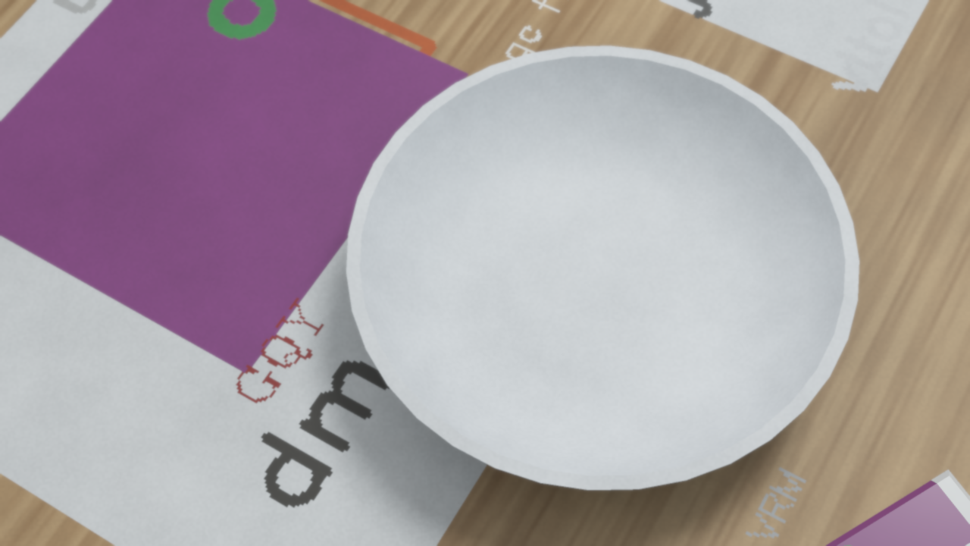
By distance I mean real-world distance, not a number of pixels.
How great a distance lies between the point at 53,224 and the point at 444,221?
98 millimetres

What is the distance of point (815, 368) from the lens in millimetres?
277

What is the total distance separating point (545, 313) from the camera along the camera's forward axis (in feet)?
0.999

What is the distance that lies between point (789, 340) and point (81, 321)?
16.4 centimetres

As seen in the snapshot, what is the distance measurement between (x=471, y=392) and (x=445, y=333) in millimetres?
17

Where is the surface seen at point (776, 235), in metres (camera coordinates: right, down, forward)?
(0.068, -0.009, 0.306)

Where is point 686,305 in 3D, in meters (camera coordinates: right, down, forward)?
(0.047, 0.008, 0.304)

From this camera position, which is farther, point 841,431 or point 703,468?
point 841,431

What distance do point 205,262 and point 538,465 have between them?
0.102m

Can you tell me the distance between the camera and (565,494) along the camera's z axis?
0.287 metres

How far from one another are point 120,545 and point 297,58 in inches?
5.31

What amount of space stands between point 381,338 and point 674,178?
0.279ft

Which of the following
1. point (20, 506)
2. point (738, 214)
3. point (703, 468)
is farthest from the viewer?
point (738, 214)

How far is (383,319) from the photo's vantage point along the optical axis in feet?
0.954

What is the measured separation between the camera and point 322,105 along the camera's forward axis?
341mm

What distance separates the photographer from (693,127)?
1.045 ft

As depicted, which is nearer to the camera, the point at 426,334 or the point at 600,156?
the point at 426,334

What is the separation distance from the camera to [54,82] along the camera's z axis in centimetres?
34.8

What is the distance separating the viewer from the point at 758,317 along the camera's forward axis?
0.300 m

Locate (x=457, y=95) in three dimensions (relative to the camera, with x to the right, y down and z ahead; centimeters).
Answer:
(-0.7, -4.2, 31.4)

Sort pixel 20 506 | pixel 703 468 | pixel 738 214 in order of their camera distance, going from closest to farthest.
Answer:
pixel 703 468 < pixel 20 506 < pixel 738 214

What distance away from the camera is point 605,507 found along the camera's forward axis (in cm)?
28.6
